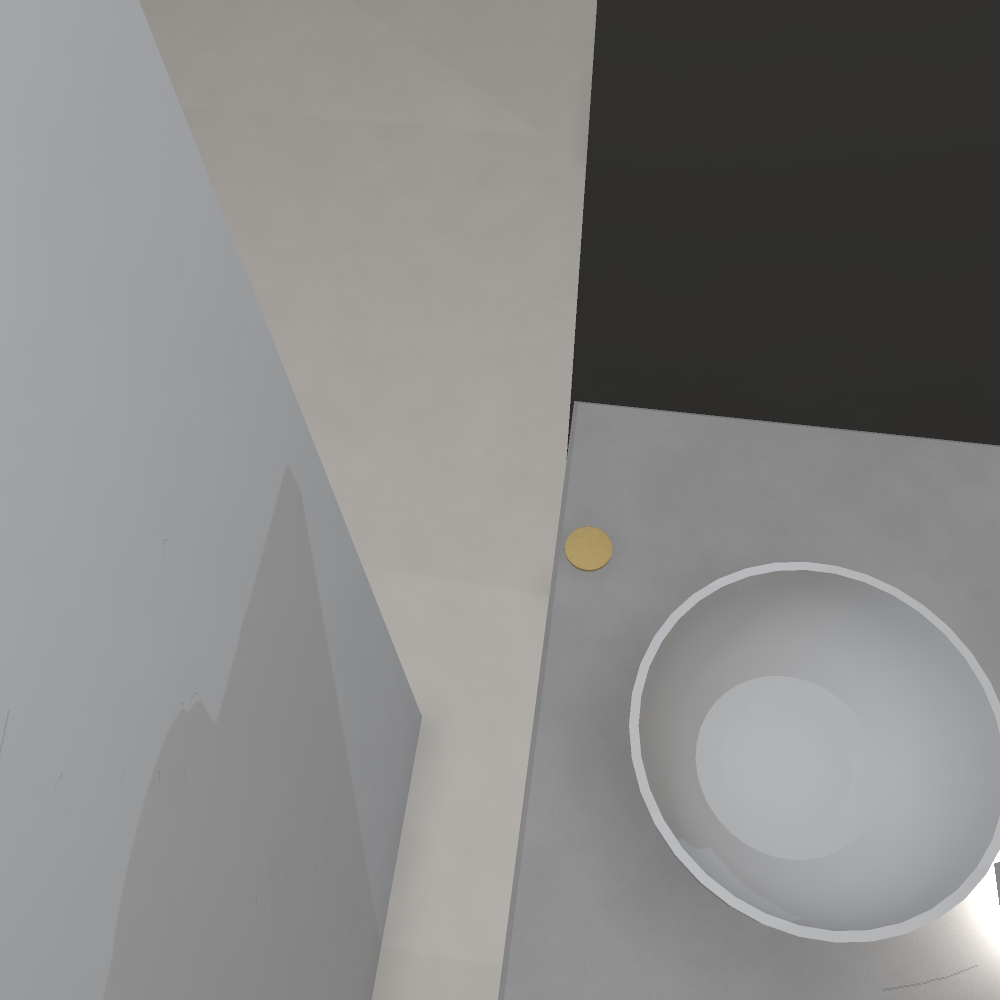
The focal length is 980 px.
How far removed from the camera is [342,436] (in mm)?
1170

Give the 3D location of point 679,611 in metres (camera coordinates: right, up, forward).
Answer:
(0.059, -0.037, 0.324)

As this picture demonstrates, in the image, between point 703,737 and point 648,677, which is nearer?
point 648,677

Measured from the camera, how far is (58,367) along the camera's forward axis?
0.860 ft

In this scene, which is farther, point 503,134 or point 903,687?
point 503,134

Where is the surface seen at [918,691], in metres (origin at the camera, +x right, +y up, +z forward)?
(0.143, -0.065, 0.335)

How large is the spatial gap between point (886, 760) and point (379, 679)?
0.481 metres

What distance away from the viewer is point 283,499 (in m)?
0.469

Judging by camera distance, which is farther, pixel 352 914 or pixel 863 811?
pixel 352 914

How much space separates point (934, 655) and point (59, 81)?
0.310m

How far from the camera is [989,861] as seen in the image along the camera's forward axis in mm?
287

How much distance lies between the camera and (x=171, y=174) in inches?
12.39

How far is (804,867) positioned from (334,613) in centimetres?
34.0

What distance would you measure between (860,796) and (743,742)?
4.2 centimetres

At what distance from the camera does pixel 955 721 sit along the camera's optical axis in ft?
1.061

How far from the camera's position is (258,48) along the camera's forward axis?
147.9cm

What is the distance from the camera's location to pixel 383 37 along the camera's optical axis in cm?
148.2
